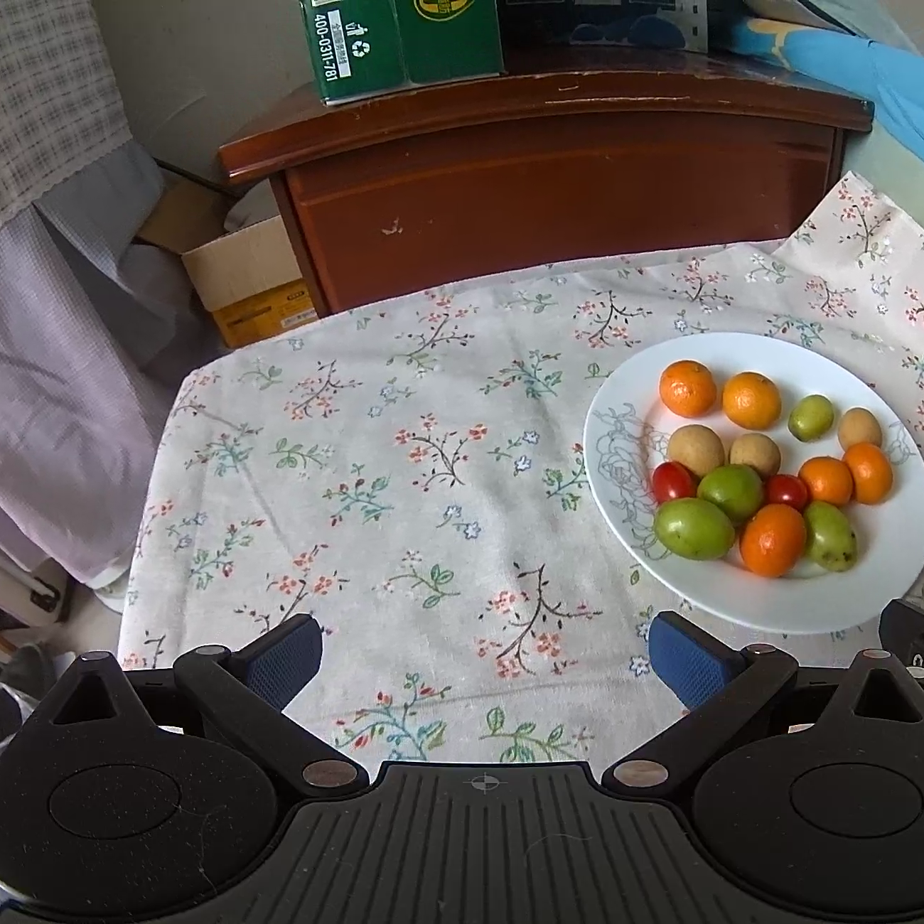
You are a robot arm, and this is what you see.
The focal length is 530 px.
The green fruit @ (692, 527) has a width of 2.5cm.
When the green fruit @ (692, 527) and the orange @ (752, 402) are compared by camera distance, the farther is the orange.
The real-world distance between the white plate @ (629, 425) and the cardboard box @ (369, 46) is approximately 27.5cm.
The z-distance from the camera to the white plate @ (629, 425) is 27.9cm.
